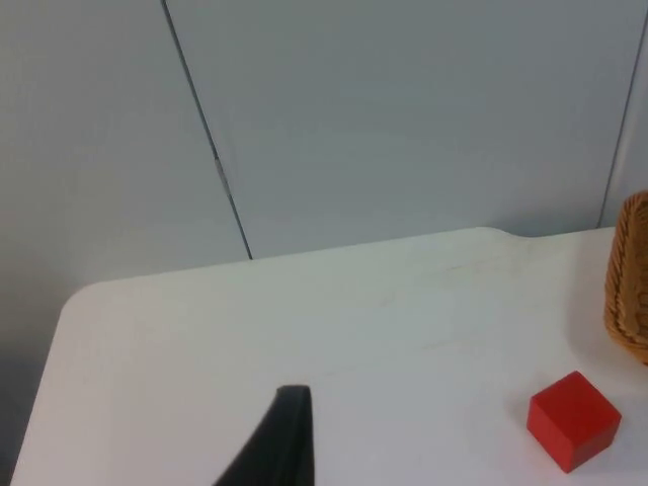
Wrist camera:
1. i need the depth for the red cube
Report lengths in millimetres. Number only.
472
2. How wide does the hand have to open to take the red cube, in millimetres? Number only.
64
